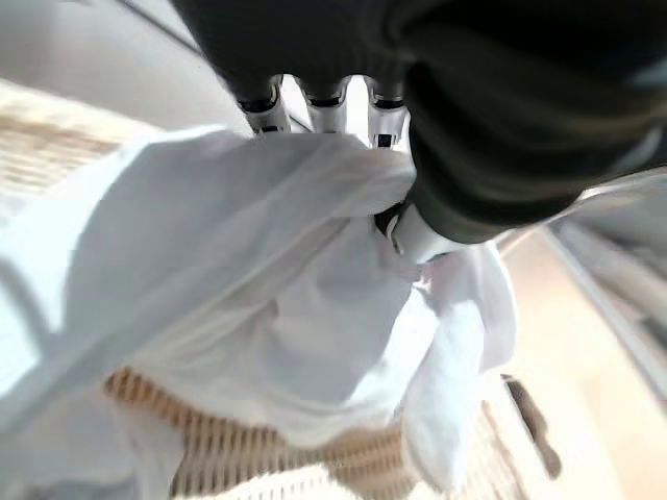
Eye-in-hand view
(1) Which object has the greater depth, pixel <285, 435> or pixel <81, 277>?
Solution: pixel <285, 435>
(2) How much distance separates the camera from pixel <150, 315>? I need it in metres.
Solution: 0.131 m
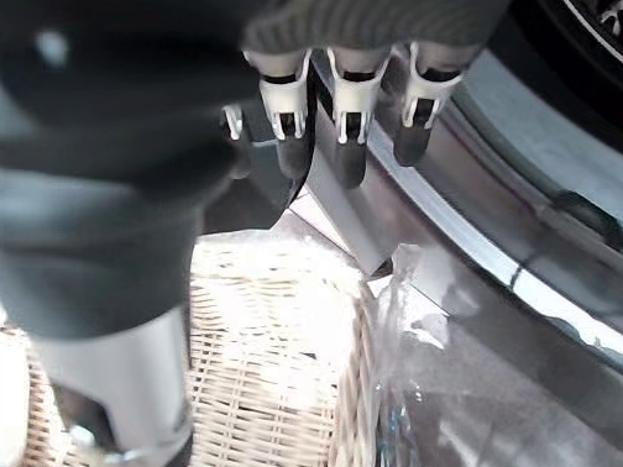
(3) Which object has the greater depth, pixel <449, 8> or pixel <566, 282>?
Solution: pixel <566, 282>
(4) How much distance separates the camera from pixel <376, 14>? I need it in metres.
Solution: 0.069 m
